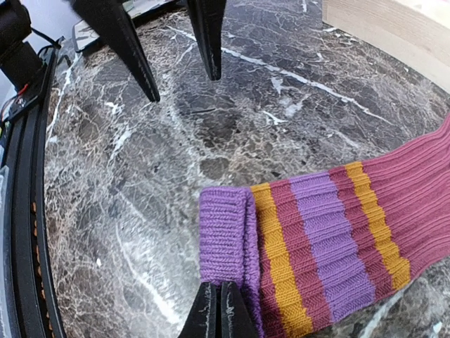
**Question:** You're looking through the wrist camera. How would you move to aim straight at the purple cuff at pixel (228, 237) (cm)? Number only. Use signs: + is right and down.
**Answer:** (0.4, -2.0)

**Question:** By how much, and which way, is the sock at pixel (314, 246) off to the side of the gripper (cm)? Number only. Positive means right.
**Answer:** 4.2

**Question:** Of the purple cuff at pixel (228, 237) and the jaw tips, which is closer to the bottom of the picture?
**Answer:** the jaw tips

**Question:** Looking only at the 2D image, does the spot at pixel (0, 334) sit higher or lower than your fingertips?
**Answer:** lower

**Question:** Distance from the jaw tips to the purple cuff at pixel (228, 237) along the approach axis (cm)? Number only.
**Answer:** 1.3

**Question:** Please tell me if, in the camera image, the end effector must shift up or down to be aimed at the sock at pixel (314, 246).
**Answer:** up

